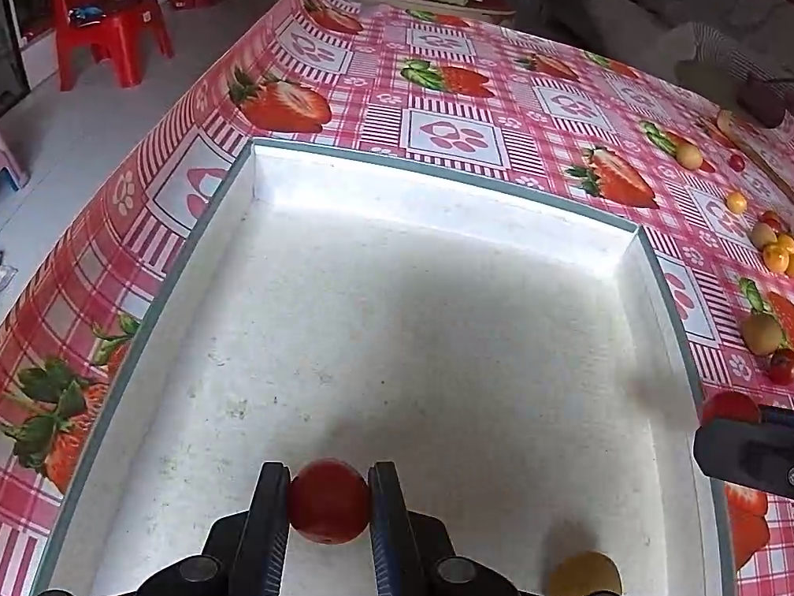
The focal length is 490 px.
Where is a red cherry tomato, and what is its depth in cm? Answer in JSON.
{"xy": [329, 501], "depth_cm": 11.3}
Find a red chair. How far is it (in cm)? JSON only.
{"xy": [105, 23], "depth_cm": 136.3}
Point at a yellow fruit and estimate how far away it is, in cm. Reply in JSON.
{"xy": [585, 575], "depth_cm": 12.0}
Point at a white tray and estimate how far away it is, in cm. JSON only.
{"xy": [404, 318], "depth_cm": 20.3}
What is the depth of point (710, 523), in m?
0.126
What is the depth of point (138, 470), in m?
0.155
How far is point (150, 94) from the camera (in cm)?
153.7
